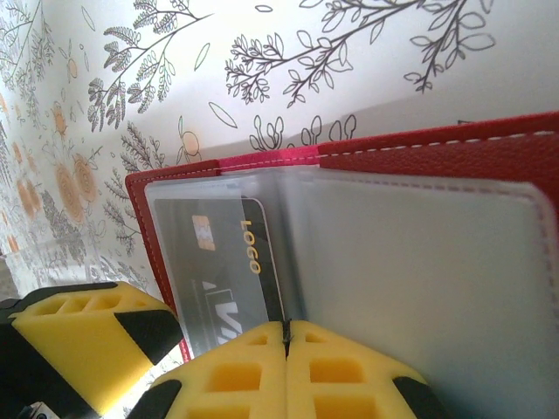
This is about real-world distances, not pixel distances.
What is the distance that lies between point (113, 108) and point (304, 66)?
0.108 meters

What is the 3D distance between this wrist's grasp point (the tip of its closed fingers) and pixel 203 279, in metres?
0.034

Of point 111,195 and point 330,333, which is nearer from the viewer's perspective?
point 330,333

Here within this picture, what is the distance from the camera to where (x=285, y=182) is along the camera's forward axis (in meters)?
0.083

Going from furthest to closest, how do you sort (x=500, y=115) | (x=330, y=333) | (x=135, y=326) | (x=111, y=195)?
(x=111, y=195)
(x=135, y=326)
(x=330, y=333)
(x=500, y=115)

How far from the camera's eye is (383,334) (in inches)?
2.82

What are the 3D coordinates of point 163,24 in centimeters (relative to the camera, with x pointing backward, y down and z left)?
(-11.1, -6.1, 3.9)

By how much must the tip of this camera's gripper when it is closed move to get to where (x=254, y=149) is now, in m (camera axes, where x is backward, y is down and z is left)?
(-0.006, -0.053, 0.009)

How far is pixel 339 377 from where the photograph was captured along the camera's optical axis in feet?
0.237

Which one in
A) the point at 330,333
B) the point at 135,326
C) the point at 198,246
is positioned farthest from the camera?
the point at 135,326

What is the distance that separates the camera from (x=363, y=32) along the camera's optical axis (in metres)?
0.069

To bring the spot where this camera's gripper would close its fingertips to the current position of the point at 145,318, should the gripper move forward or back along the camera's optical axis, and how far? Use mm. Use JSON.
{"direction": "forward", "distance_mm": 39}

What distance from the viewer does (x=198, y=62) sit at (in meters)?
0.105

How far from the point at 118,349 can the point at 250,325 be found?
0.071 metres

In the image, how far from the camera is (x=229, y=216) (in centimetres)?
9.1

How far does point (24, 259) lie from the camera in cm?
45.0

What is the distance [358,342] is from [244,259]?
1.38 inches

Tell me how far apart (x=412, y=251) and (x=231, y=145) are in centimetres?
6.5

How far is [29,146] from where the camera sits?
0.877ft

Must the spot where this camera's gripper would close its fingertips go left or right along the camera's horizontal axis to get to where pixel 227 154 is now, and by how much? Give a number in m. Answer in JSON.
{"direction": "left", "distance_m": 0.019}

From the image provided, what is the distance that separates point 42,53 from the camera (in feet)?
0.627

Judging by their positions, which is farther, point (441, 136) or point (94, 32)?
point (94, 32)

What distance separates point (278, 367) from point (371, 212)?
0.117 feet

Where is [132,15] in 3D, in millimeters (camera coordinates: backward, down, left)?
(-121, -70, 54)

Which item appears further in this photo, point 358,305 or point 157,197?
point 157,197

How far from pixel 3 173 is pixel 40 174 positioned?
0.152m

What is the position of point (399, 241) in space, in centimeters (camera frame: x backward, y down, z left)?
(-6.4, 0.6, -2.2)
